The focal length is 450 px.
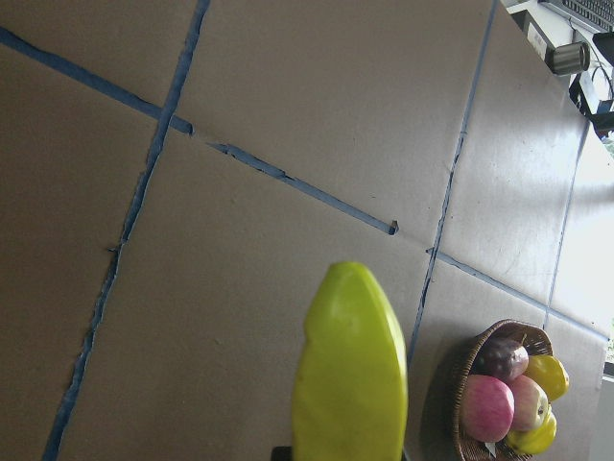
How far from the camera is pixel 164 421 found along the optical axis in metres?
0.372

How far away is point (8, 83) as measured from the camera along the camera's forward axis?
29.0 centimetres

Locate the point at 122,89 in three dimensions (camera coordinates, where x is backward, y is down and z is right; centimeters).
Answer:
(-33.6, -10.8, -14.0)

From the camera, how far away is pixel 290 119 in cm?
43.9

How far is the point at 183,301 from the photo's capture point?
0.378 metres

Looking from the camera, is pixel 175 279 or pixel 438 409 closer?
pixel 175 279

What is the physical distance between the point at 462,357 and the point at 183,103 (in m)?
0.514

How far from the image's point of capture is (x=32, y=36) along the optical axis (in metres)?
0.297

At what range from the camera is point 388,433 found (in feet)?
0.398

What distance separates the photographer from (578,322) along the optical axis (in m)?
0.958

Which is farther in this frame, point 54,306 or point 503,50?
point 503,50

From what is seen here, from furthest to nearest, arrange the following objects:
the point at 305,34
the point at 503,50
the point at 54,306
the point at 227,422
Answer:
the point at 503,50
the point at 305,34
the point at 227,422
the point at 54,306

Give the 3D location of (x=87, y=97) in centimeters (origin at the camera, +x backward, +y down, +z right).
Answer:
(-32.2, -9.8, -15.9)

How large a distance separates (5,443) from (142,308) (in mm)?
123

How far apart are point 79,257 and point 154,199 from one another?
0.233ft

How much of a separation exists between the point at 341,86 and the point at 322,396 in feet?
1.351

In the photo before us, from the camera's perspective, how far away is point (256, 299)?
0.425 meters

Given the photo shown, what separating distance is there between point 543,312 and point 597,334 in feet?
1.051

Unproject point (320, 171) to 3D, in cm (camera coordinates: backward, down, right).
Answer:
(-46.8, -6.5, 1.4)

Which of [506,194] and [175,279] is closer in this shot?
[175,279]

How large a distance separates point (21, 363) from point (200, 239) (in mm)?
155

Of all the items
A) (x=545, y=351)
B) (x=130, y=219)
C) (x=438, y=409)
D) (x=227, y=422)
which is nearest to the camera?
(x=130, y=219)

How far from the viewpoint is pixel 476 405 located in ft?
1.940
